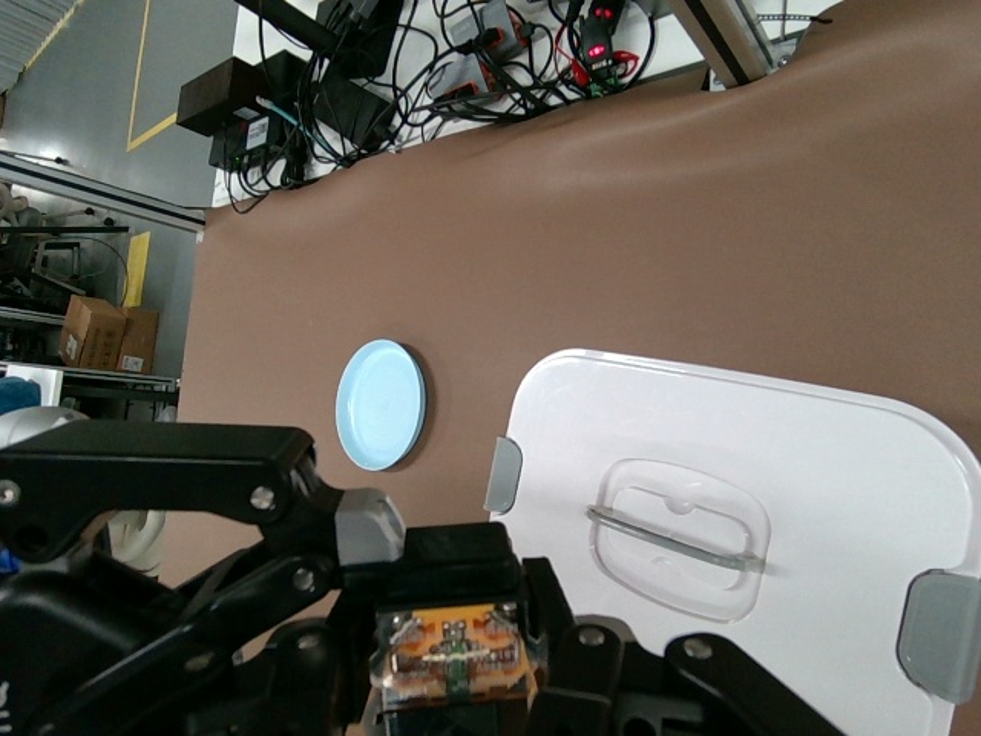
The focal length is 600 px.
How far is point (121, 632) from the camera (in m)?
0.131
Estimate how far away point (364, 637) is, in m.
0.131
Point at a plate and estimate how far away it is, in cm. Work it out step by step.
Location: (383, 390)
Endpoints: (380, 341), (380, 469)
Size in the image = 469 − 341 = 128 px
Physical size ≈ 18.0 cm
Depth = focal length × physical size ÷ size in the image = 600 × 18.0 ÷ 128 = 84.4 cm
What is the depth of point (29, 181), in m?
1.137
